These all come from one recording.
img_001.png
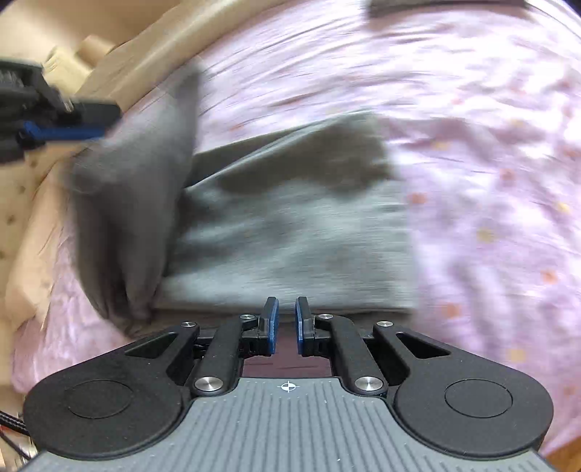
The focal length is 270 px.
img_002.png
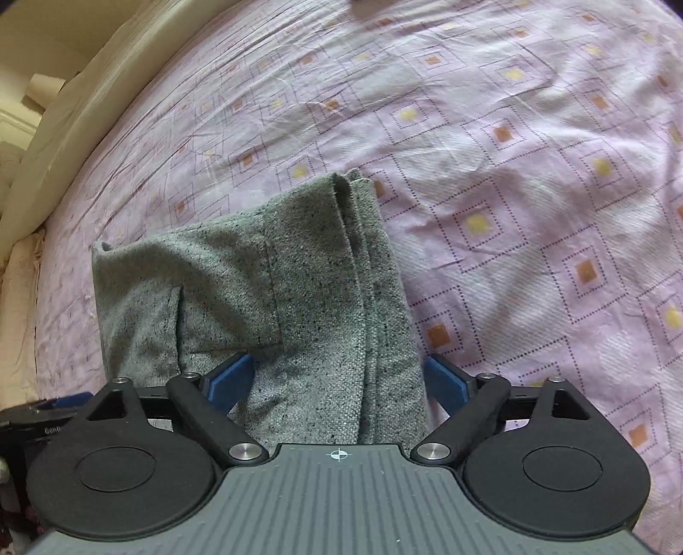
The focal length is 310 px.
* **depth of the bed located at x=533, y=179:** 13.0 centimeters
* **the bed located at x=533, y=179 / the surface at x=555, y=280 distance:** 5.1 centimeters
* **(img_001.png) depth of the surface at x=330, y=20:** 32.5 centimeters
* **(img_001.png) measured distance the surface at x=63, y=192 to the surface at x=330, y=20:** 95.5 centimeters
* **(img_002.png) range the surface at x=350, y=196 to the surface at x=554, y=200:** 10.0 centimeters
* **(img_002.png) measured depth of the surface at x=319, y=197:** 13.8 centimeters
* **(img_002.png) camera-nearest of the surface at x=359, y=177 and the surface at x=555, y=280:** the surface at x=555, y=280
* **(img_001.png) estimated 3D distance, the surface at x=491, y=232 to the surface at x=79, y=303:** 58.9 centimeters
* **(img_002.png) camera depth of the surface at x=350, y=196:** 14.1 centimeters
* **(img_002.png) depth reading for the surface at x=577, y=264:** 11.5 centimeters
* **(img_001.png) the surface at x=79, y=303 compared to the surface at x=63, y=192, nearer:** the surface at x=79, y=303
